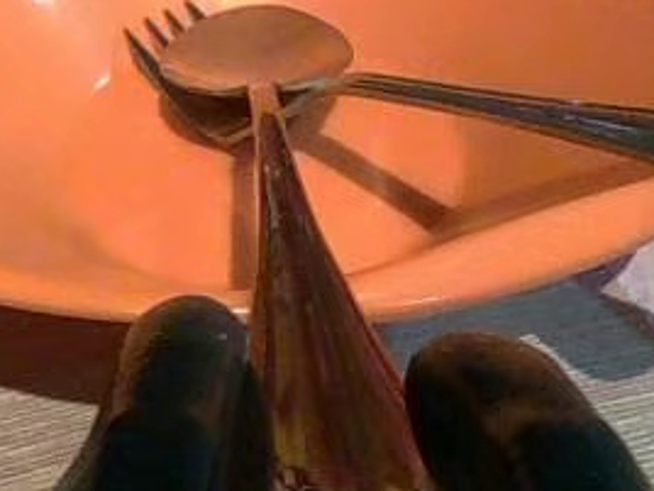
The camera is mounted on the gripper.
Roughly how far is the spoon @ (262, 47) from the point at (435, 274) in the actual scene? Give it in m. Reply in plain English.
I'd say 0.109 metres.
